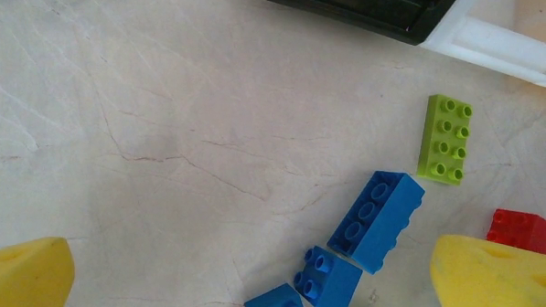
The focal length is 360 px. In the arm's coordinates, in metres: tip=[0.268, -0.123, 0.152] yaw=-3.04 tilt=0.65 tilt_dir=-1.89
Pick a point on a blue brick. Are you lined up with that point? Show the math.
Blue brick: at (327, 280)
Where the gripper would land if lowered vertically: (185, 206)
Offset right in the image ≈ 0.078 m
Offset up in the image ≈ -0.043 m
Image right, in the arm's axes = (cos(yaw), sin(yaw)) = (cos(-3.04), sin(-3.04)) = (-0.995, -0.101)
Image up, in the arm's axes = (-sin(yaw), cos(yaw)) = (0.101, -0.995)
Move = offset right × image right + offset up × image up = 0.078 × (-0.995, -0.101) + (-0.043) × (0.101, -0.995) = (-0.082, 0.035) m
Goal = tip + move = (0.268, -0.123) + (-0.082, 0.035) = (0.186, -0.088) m
Distance to move = √((-0.082)² + 0.035²) = 0.089 m
Lined up (within 0.02 m)? 0.089 ≥ 0.02, so no
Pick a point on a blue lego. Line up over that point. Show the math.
Blue lego: at (368, 232)
Where the gripper would land if lowered vertically: (185, 206)
Offset right in the image ≈ 0.106 m
Offset up in the image ≈ -0.017 m
Image right, in the arm's axes = (cos(yaw), sin(yaw)) = (cos(-3.04), sin(-3.04)) = (-0.995, -0.101)
Image up, in the arm's axes = (-sin(yaw), cos(yaw)) = (0.101, -0.995)
Move = offset right × image right + offset up × image up = 0.106 × (-0.995, -0.101) + (-0.017) × (0.101, -0.995) = (-0.107, 0.006) m
Goal = tip + move = (0.268, -0.123) + (-0.107, 0.006) = (0.161, -0.117) m
Distance to move = √((-0.107)² + 0.006²) = 0.107 m
Lined up already (within 0.02 m)? 0.107 ≥ 0.02, so no
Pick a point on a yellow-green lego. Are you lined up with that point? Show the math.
Yellow-green lego: at (443, 151)
Where the gripper would land if lowered vertically: (185, 206)
Offset right in the image ≈ 0.185 m
Offset up in the image ≈ 0.033 m
Image right, in the arm's axes = (cos(yaw), sin(yaw)) = (cos(-3.04), sin(-3.04)) = (-0.995, -0.101)
Image up, in the arm's axes = (-sin(yaw), cos(yaw)) = (0.101, -0.995)
Move = offset right × image right + offset up × image up = 0.185 × (-0.995, -0.101) + 0.033 × (0.101, -0.995) = (-0.181, -0.052) m
Goal = tip + move = (0.268, -0.123) + (-0.181, -0.052) = (0.087, -0.175) m
Distance to move = √((-0.181)² + (-0.052)²) = 0.188 m
Lined up (within 0.02 m)? 0.188 ≥ 0.02, so no
